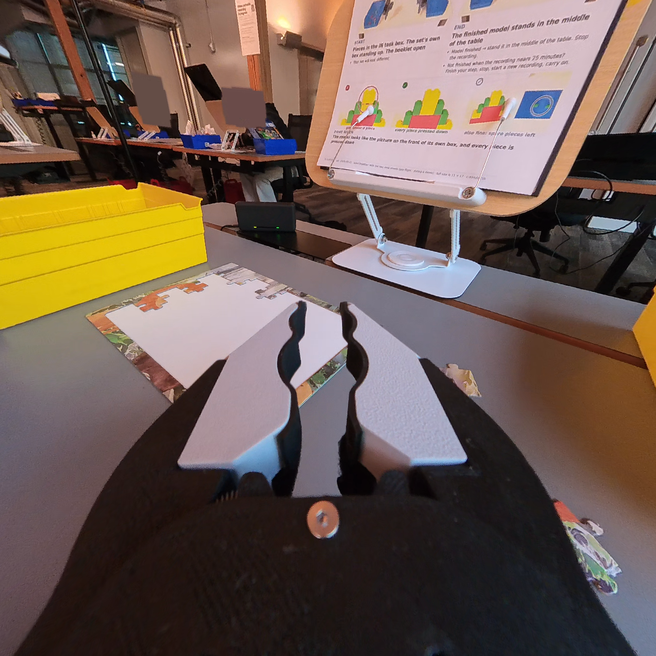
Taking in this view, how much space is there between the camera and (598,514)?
6.85 inches

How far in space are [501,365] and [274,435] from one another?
0.287 meters

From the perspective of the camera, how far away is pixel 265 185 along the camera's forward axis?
2.736 m

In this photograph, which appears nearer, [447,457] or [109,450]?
[447,457]

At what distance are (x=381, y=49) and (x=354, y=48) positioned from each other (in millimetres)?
42

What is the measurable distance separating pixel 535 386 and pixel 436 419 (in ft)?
0.823

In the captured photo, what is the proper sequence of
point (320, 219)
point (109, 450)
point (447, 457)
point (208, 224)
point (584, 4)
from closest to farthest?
point (447, 457), point (109, 450), point (584, 4), point (208, 224), point (320, 219)

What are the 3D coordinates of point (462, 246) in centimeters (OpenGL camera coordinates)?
(128.5, 77.6, -263.1)

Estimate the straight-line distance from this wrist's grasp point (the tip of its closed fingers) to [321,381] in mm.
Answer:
125

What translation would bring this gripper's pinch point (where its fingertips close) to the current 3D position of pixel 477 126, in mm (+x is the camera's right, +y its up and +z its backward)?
(163, 205, -145)

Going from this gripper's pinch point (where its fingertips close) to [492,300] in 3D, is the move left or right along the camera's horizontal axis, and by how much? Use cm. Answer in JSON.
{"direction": "right", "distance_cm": 23.5}

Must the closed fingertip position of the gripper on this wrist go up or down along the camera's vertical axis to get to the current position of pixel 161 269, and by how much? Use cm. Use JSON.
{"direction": "up", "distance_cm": 7.7}

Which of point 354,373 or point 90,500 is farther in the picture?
point 90,500

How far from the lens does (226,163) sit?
2.415 m

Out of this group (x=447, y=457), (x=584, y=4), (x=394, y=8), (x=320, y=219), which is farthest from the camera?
(x=320, y=219)

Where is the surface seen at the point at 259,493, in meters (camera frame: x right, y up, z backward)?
(-0.014, -0.034, -0.057)

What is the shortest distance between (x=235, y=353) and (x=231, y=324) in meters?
0.249

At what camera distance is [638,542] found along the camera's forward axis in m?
0.162

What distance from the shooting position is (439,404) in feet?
0.255

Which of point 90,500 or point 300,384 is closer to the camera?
point 90,500

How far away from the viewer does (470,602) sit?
41 mm

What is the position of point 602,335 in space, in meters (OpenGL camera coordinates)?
(0.326, -0.009, -0.327)

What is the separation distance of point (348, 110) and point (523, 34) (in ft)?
0.651

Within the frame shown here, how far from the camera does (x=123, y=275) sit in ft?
1.268

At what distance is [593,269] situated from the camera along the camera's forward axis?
2.226 m

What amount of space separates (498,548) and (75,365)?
360 mm

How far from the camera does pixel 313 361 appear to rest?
0.922 feet
